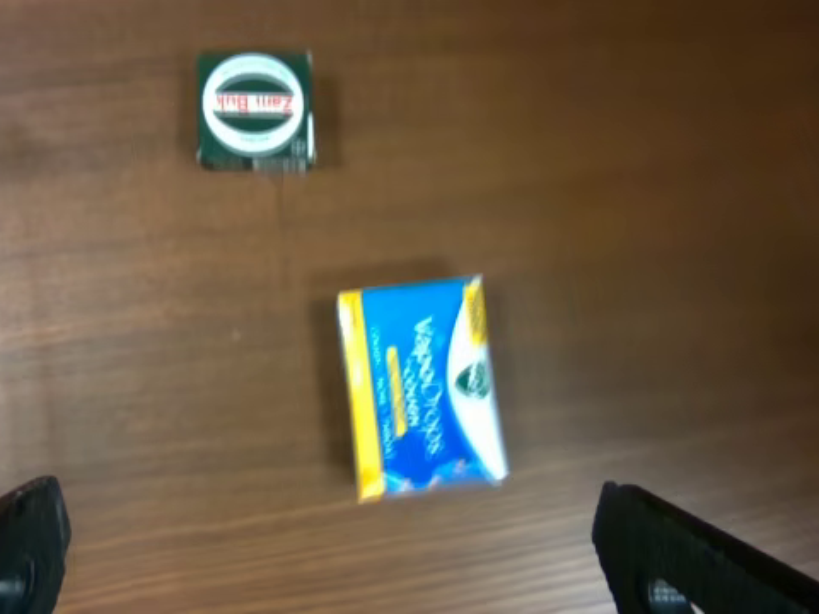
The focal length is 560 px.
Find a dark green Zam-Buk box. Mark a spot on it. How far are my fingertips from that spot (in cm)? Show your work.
Where the fingertips would meet: pixel (343, 508), depth ≈ 9.5 cm
Dark green Zam-Buk box: pixel (256, 135), depth ≈ 31.3 cm
Ahead = object depth − fingertip depth = 31.3 − 9.5 = 21.8 cm
Right of the fingertips ≈ -5.0 cm
Down from the fingertips ≈ -13.1 cm
Distance = √(ahead² + right² + down²) = √(21.8² + (-5.0)² + (-13.1)²) = 25.9 cm
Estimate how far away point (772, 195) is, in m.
0.35
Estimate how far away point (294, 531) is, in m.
0.32
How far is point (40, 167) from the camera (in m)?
0.33
